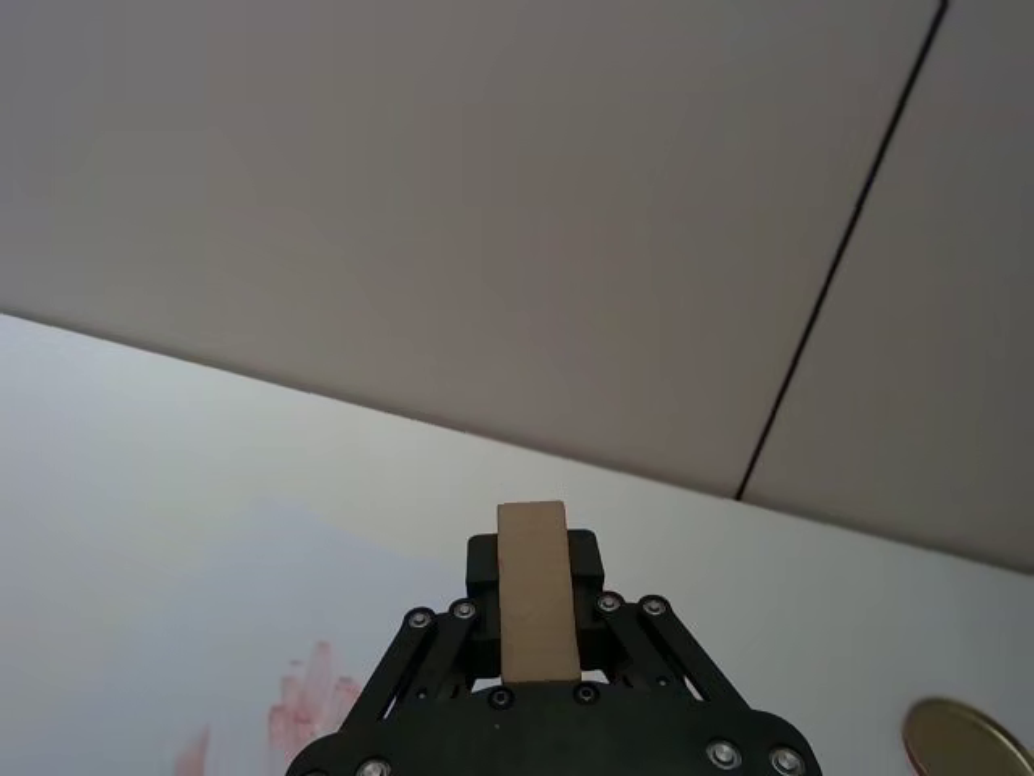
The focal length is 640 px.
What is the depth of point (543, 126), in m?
0.352
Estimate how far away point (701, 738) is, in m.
0.101
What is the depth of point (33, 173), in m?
0.465
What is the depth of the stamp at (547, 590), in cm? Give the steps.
Actual size ~ 1.7 cm
Edges: (500, 593), (573, 589)
Size in the image = sqrt((573 - 500)**2 + (593 - 589)**2) = 73 px
Distance = focal length * actual size / size in the image = 640 * 1.7 / 73 = 14.9 cm
